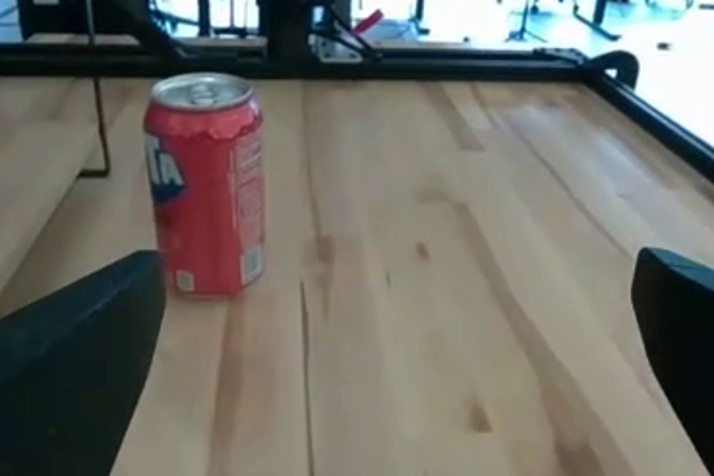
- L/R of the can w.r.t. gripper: left
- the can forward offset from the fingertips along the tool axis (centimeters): 21.7
